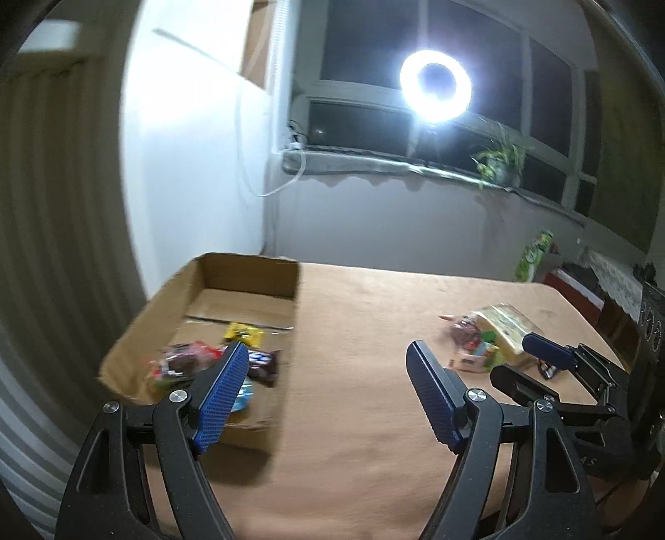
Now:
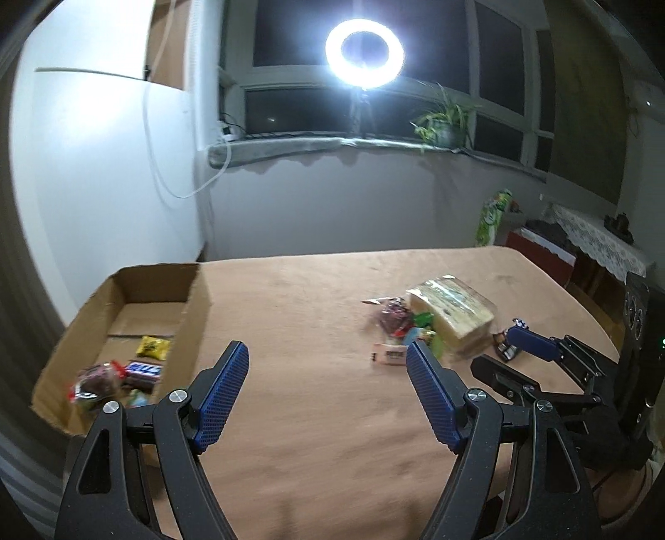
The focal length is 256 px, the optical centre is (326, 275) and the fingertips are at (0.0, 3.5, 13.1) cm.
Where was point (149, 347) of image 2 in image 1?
[240, 333]
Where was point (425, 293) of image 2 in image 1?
[489, 316]
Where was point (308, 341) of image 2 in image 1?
[395, 345]
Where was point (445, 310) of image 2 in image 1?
[505, 331]
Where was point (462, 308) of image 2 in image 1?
[518, 330]
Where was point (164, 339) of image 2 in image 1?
[257, 328]
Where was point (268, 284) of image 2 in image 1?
[353, 291]
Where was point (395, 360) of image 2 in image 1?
[467, 367]
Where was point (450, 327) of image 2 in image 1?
[509, 344]
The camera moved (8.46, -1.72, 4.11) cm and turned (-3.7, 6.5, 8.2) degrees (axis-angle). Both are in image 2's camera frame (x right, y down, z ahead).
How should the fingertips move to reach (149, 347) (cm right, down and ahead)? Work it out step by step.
In image 1: (240, 333)
Lens distortion: too large to triangulate
Depth by eye ≈ 24.3 cm
Right of the camera ≈ -21.3 cm
Down from the camera ≈ 8.6 cm
From the fingertips = (right, down, depth) - fingertips = (-21.3, 8.6, 24.3) - (0.0, 3.5, 13.1) = (-21.3, 5.1, 11.2) cm
If I closed now, would that point be between the fingertips? no
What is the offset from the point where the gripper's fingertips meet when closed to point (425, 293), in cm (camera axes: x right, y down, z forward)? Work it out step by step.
In image 1: (489, 316)
Lens distortion: too large to triangulate
Depth by eye ≈ 31.4 cm
Right of the camera ≈ 12.8 cm
Down from the camera ≈ 2.3 cm
From the fingertips = (right, down, depth) - fingertips = (12.8, 2.3, 31.4) - (0.0, 3.5, 13.1) = (12.8, -1.2, 18.3) cm
If I closed now, would that point be between the fingertips? no
